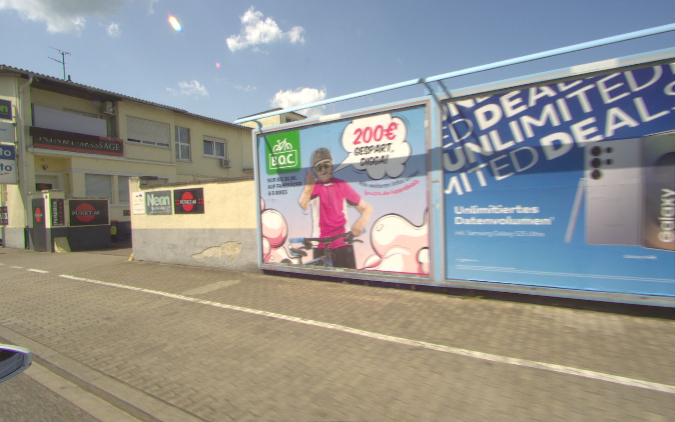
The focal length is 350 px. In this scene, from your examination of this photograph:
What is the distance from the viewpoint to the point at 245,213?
7.62 meters

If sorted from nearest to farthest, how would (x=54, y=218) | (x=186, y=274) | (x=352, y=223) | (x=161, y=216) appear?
(x=352, y=223), (x=186, y=274), (x=161, y=216), (x=54, y=218)

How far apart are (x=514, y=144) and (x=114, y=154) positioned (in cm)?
1893

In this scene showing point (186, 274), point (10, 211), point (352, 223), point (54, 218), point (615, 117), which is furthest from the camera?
point (10, 211)

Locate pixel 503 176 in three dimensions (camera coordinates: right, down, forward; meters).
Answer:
(2.32, -0.55, 4.82)

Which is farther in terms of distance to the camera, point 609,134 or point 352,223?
point 352,223

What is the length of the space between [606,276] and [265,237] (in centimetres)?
569

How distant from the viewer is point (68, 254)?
40.5 ft

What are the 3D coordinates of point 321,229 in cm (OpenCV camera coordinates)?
(-31, 22, 650)

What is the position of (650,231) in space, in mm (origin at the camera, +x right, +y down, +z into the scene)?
(3668, 155, 4055)

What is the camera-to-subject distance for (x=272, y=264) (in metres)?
7.20

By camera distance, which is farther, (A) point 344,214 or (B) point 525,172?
(A) point 344,214

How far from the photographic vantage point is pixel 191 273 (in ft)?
25.1

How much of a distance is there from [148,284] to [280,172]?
340 centimetres

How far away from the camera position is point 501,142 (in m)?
4.81

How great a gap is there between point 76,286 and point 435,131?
739 centimetres

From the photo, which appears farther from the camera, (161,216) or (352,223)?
(161,216)

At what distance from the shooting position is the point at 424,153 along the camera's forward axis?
17.7 feet

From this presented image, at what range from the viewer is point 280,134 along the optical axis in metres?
6.90

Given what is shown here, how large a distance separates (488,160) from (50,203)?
15.5 metres

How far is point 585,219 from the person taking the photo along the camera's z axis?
437cm

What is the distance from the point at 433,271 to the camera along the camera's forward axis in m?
5.38

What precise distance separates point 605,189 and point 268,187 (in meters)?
5.54
